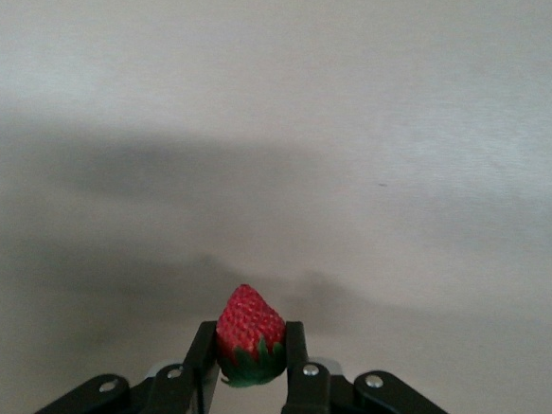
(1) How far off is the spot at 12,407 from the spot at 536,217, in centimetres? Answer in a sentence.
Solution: The distance from the spot at 536,217 to the spot at 12,407 is 33.9 cm.
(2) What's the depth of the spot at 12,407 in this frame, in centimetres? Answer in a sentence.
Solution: The distance between the lens and the spot at 12,407 is 24.1 cm.
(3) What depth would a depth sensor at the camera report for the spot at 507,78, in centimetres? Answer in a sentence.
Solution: In camera coordinates, the spot at 507,78 has a depth of 17.9 cm.
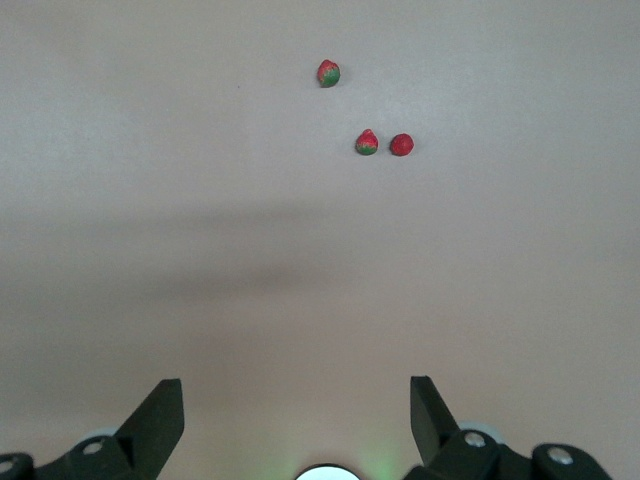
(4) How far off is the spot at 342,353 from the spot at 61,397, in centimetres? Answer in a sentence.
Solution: The distance from the spot at 61,397 to the spot at 342,353 is 52.1 cm.
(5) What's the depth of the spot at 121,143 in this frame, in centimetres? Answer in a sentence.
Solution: The distance between the lens and the spot at 121,143 is 59.8 cm.
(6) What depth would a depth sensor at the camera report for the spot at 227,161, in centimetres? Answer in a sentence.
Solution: In camera coordinates, the spot at 227,161 has a depth of 60.0 cm.
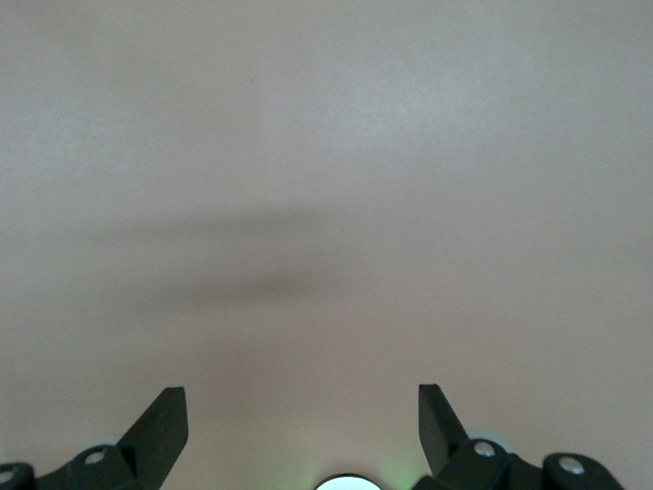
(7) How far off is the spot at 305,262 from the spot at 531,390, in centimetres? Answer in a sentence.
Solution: The distance from the spot at 531,390 to the spot at 305,262 is 43.6 cm.
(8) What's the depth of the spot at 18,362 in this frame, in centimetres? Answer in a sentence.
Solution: The distance between the lens and the spot at 18,362 is 67.0 cm.
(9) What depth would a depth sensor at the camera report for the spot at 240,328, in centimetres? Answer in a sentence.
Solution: In camera coordinates, the spot at 240,328 has a depth of 64.6 cm.
